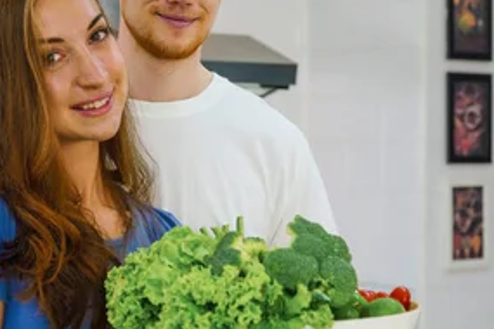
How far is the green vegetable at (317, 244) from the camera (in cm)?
153.7
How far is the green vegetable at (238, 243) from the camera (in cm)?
150.9
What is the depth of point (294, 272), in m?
1.476
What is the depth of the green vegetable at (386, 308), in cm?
157.3
